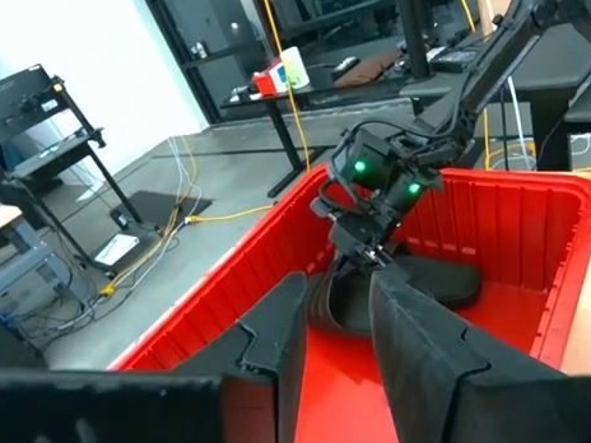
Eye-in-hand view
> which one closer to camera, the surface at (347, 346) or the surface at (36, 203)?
the surface at (347, 346)
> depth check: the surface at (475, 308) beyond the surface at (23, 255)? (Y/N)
N
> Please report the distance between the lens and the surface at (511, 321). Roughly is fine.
61 cm
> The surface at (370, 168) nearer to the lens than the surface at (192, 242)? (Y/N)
Y
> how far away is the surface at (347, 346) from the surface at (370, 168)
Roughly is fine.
31 cm
